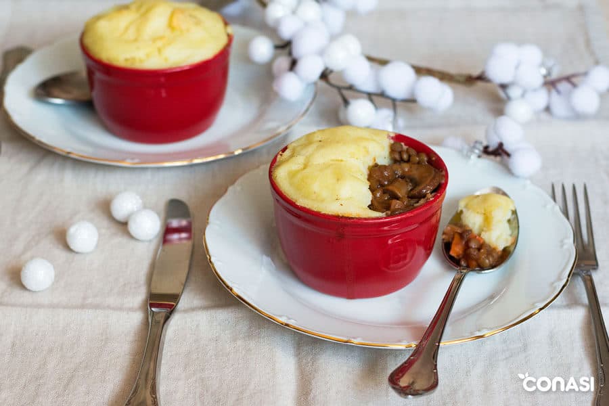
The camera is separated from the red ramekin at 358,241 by 20.7 in.
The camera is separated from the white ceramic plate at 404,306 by 21.5 in.
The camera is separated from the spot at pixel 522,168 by 24.6 in.
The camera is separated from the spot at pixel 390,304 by 21.5 in.
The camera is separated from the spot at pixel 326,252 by 21.0 in.
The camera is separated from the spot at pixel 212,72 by 26.8 in.
